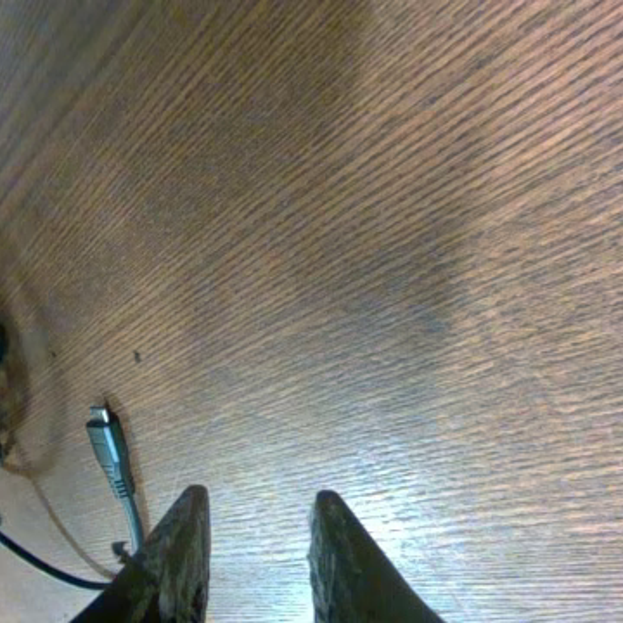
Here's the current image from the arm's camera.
Along the approach axis only, how far from the fingertips to the loose plug located at (x=106, y=440)? Reply in plain English.
0.130 metres.
Is the loose plug located at (x=106, y=440) further left than the gripper is? True or false?
true
